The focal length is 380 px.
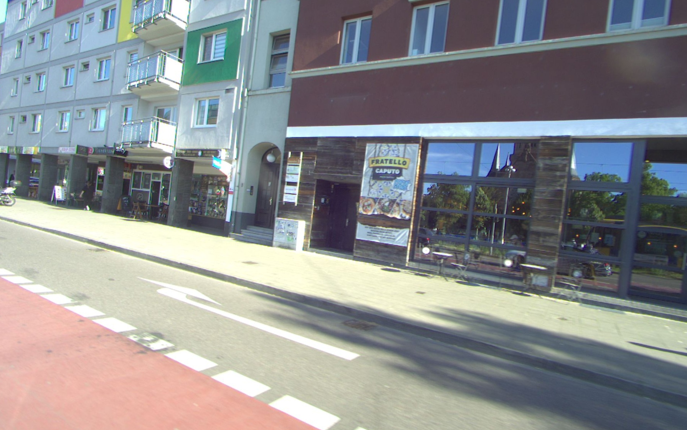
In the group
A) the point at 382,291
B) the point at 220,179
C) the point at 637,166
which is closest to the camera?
the point at 382,291

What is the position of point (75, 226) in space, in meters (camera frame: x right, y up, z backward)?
(-9.96, -0.44, -14.21)

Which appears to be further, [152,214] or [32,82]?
[32,82]

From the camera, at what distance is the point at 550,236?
941cm

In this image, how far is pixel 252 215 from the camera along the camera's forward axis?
15998 mm

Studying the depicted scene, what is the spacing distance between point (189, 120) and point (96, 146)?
8.51m

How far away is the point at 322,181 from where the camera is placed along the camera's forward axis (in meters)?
13.7

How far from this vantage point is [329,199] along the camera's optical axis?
1390 centimetres

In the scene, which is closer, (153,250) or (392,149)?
(153,250)

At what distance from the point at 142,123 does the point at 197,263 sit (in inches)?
458

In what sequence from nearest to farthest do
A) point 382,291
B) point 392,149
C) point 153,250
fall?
point 382,291 < point 153,250 < point 392,149

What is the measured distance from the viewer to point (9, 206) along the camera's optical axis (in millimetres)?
19009

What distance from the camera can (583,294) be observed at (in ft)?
29.5

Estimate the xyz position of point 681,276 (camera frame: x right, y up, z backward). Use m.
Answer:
(8.35, -1.45, -9.20)

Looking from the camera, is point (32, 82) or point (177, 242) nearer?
point (177, 242)

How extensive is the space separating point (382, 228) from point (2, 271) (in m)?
8.88

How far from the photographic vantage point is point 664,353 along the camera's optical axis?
5669mm

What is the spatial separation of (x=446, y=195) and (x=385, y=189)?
5.31 meters

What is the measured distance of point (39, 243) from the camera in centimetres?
1008

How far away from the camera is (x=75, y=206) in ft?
77.1

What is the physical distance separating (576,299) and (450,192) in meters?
8.51

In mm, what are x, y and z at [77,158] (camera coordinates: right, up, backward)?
(-16619, 3367, -23978)

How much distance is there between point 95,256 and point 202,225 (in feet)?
37.3
